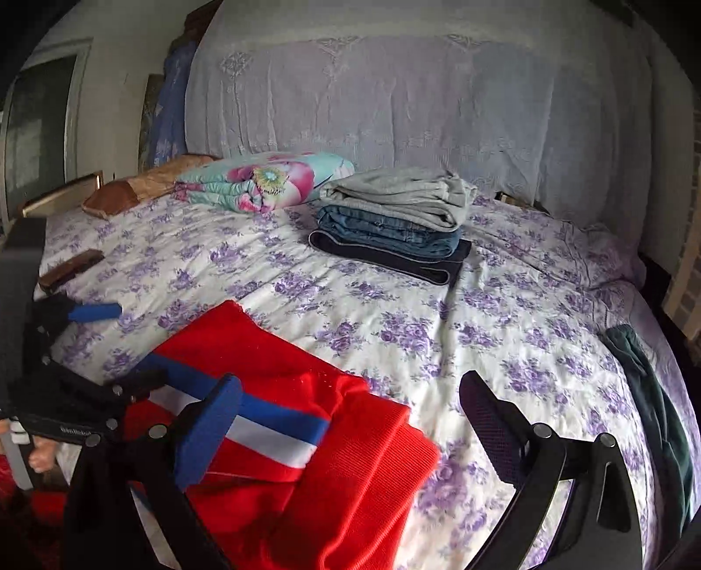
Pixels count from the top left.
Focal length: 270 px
Question: Who is nearer to the camera, the pants located at (x=298, y=439) or the bed located at (x=482, y=351)?
Answer: The pants

Question: Who is nearer to the camera, the surface at (x=579, y=348) or the surface at (x=482, y=201)?
Answer: The surface at (x=579, y=348)

Question: Who is nearer to the camera, the surface at (x=387, y=283) or the surface at (x=142, y=179)?
Answer: The surface at (x=387, y=283)

Question: Who is nearer to the camera, the surface at (x=336, y=190) or the surface at (x=490, y=354)?
Answer: The surface at (x=490, y=354)

Question: Estimate the camera's range to the surface at (x=333, y=123).
Answer: 785 millimetres

